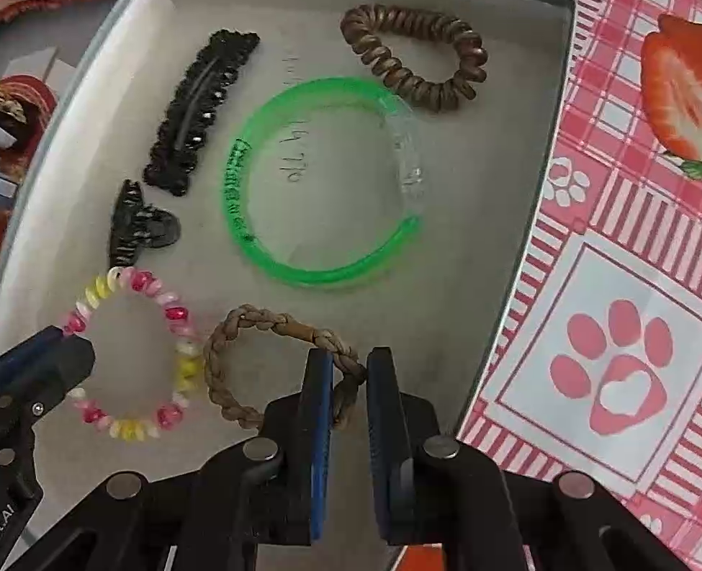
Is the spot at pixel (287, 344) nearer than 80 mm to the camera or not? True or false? false
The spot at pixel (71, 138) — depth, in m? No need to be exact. Estimated at 0.18 m.
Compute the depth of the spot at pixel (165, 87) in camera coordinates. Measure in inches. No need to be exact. Roughly 7 in from the viewpoint.
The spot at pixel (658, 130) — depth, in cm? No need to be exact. Depth: 13 cm.
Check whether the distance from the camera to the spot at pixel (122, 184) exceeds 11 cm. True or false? true
